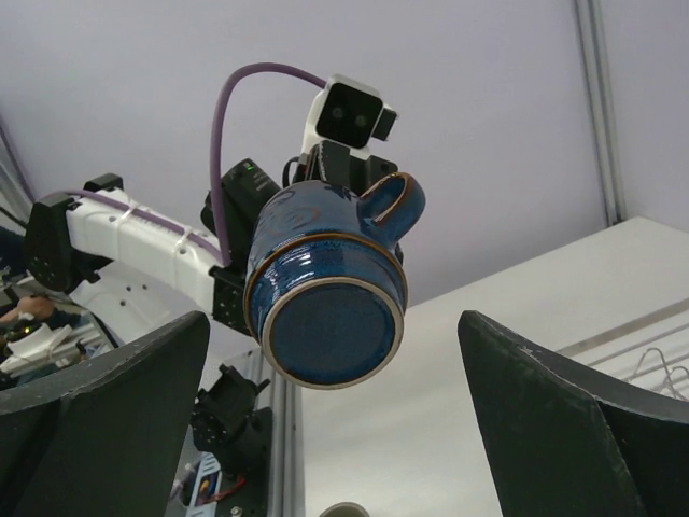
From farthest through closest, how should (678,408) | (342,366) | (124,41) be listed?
(124,41) > (342,366) > (678,408)

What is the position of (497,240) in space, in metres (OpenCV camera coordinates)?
(0.312, -0.044, 0.856)

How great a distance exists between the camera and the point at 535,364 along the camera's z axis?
96 mm

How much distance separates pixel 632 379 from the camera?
1.616ft

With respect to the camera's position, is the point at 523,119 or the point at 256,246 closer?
the point at 256,246

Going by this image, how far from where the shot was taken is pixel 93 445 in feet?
0.263

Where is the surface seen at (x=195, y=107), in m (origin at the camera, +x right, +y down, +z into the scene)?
(-0.253, -0.263, 0.713)

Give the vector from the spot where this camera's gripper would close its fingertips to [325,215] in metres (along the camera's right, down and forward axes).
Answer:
(-0.003, -0.038, 0.013)

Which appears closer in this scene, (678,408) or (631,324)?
(678,408)

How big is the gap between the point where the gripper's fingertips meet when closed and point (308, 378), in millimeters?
25

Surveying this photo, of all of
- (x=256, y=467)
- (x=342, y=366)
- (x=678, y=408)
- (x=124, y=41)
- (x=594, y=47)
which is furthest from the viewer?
(x=594, y=47)

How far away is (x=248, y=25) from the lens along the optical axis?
0.677 meters

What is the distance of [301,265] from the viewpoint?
0.465ft

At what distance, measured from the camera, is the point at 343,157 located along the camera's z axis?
0.280 m

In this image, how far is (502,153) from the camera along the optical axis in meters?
0.794

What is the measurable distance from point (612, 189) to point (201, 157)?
784 millimetres

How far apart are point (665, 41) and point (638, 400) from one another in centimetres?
75.4

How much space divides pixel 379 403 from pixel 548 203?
53.0 cm

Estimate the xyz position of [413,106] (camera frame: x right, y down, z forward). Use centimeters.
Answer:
(12.4, -27.8, 74.8)

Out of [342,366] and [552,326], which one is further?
[552,326]

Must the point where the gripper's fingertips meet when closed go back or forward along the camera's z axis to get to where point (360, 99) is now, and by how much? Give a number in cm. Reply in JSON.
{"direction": "forward", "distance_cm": 15.7}

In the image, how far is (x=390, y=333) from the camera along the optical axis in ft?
0.490

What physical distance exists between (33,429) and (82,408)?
1.2cm

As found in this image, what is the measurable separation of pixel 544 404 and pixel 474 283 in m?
0.748

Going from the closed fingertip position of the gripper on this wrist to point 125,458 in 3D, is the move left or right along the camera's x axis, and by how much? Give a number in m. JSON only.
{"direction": "left", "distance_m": 0.045}

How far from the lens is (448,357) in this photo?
0.651 m

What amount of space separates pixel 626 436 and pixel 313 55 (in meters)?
0.746
